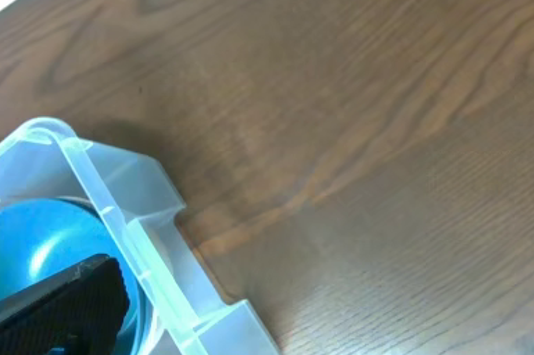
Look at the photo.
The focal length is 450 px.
- Which of the container near (208,344) and the blue bowl near (42,233) is closer to the fingertips of the robot arm?
- The container.
